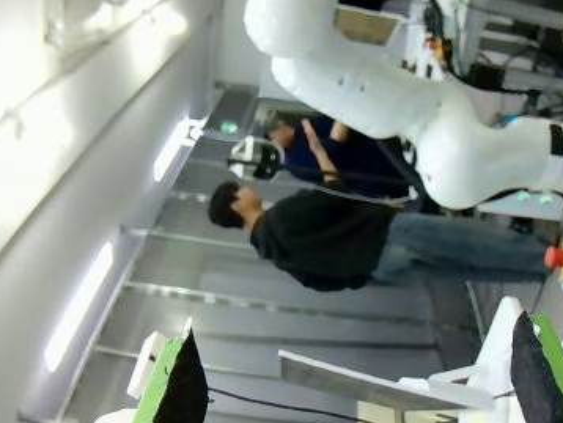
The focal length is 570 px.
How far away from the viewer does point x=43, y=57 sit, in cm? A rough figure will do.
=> approx. 275 cm
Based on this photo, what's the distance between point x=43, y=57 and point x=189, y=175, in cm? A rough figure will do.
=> approx. 228 cm
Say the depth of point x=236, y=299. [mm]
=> approx. 4152 mm
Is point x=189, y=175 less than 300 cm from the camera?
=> no
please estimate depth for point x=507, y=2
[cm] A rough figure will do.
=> approx. 205 cm
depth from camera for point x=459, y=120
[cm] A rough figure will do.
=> approx. 77 cm
